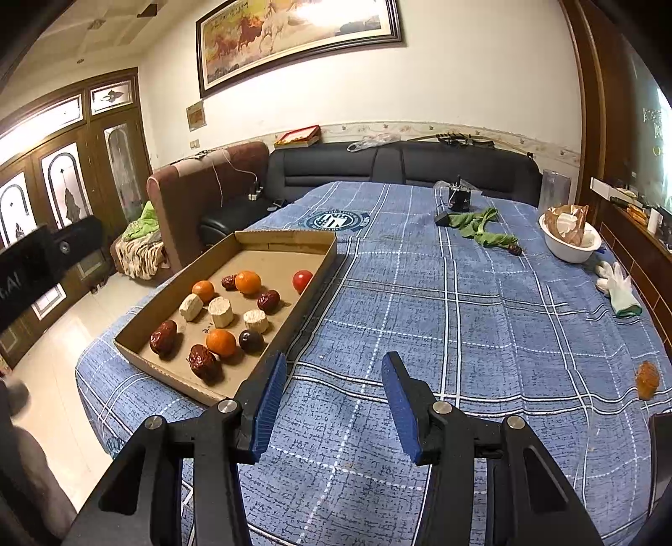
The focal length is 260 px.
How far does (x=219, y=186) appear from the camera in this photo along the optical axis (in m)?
1.523

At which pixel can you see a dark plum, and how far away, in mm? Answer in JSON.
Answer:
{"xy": [251, 340], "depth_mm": 251}

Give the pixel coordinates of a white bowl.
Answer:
(569,243)

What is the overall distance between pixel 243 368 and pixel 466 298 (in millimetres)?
277

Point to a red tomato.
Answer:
(303, 280)

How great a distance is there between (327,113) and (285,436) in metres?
1.911

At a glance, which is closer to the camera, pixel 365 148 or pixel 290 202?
pixel 365 148

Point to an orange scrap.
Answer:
[647, 378]

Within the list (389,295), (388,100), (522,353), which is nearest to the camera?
(522,353)

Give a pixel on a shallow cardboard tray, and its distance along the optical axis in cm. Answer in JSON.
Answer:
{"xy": [290, 240], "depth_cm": 42.9}

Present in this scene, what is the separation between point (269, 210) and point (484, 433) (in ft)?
5.415

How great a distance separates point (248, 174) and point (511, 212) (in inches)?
67.06

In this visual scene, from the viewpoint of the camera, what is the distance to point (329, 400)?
0.673 ft

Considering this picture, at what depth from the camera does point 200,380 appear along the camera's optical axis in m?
0.228

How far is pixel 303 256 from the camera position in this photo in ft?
1.380

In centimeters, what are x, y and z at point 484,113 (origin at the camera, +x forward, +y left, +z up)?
(107.9, -92.1, 106.4)

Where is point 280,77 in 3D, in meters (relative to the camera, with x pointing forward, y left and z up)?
(1.447, 0.396, 1.629)

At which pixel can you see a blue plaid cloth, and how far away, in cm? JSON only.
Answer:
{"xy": [462, 319], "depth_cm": 27.3}

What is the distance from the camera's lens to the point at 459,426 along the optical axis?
0.065 meters

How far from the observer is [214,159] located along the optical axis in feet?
4.700

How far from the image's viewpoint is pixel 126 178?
229.7 centimetres

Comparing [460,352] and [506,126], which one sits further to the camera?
[506,126]

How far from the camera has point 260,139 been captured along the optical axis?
184.3 cm
